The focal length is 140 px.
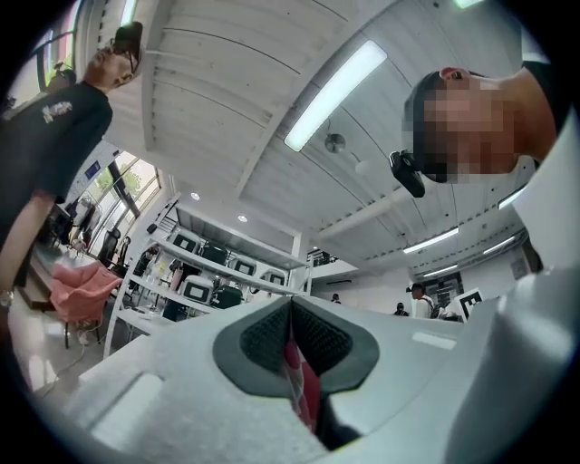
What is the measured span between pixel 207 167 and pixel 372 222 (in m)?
3.230

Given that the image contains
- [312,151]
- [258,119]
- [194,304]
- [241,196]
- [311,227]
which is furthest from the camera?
[311,227]

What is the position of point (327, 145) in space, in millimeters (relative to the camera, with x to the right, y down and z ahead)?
(370, -817, 1165)

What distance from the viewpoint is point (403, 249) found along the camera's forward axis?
2350mm

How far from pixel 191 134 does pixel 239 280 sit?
2262 millimetres

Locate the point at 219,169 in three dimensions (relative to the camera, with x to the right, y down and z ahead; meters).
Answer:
(-1.167, -1.023, 2.058)

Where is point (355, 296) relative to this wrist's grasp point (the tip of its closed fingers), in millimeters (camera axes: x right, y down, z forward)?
(2491, 2440, 4435)

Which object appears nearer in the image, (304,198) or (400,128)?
(400,128)

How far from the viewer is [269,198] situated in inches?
98.17

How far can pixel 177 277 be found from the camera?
52.58 inches

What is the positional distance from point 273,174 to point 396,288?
492.8 centimetres

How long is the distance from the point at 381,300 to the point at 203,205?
28.125 feet

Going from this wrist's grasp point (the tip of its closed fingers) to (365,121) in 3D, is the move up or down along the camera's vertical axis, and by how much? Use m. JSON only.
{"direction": "up", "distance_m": 1.263}

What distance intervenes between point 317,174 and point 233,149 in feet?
4.198

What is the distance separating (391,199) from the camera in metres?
1.784

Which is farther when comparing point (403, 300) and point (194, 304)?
point (403, 300)

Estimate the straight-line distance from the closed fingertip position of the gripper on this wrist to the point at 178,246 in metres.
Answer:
1.659

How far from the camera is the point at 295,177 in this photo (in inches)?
78.72

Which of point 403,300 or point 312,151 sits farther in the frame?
point 403,300

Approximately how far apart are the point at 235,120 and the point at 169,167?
1538 mm

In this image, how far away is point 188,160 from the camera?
1.924 metres

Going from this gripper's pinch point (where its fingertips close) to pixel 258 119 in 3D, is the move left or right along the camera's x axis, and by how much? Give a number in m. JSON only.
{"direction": "left", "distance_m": 0.367}

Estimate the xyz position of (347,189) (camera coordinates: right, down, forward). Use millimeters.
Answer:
(919, -639, 2007)

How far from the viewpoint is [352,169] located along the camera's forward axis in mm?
1695

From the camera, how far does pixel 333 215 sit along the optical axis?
256.2 centimetres

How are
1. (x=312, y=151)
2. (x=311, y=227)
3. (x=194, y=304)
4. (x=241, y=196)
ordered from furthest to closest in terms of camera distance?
(x=311, y=227)
(x=241, y=196)
(x=312, y=151)
(x=194, y=304)

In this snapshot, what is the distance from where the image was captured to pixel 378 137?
126.0 cm
